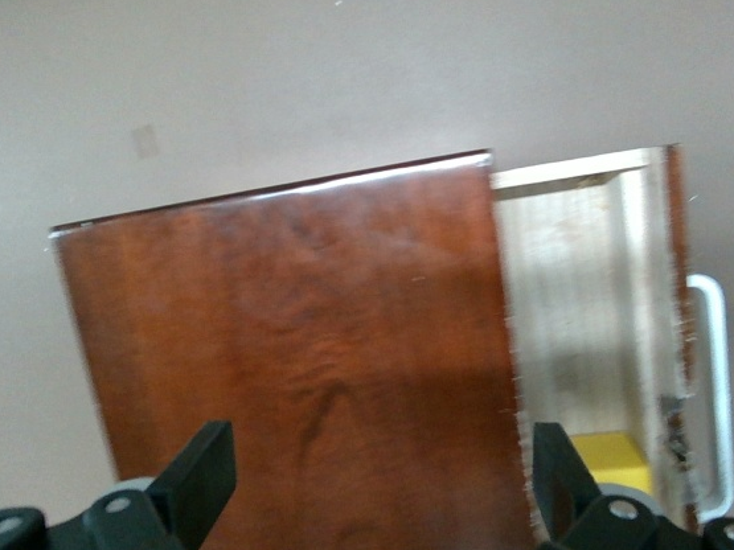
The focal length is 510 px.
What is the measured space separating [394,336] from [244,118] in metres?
0.303

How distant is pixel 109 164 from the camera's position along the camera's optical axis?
1.699 feet

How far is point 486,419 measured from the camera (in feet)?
0.917

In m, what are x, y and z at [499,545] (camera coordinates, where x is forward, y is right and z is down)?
(0.292, 0.076, 0.156)

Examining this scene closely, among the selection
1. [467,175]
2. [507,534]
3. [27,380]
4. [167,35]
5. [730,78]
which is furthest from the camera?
[27,380]

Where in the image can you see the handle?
(721, 388)

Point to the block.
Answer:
(616, 463)

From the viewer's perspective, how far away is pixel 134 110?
19.79 inches

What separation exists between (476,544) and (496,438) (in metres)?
0.068

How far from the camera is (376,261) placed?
0.901 feet

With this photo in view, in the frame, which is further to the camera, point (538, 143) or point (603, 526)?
point (538, 143)

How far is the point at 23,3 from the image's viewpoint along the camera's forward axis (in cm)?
50.3

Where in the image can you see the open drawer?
(589, 294)

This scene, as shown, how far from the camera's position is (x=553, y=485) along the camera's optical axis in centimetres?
12.3

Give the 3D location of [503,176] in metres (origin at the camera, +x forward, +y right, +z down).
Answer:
(0.310, 0.083, -0.060)

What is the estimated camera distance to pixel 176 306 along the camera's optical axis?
30.0 centimetres

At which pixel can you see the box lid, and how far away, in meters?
(310, 347), 0.290 meters

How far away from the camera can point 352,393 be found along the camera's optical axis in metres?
0.290

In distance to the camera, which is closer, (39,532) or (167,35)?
(39,532)

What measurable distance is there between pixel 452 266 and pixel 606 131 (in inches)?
10.05

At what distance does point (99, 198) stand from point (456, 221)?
41.6 cm
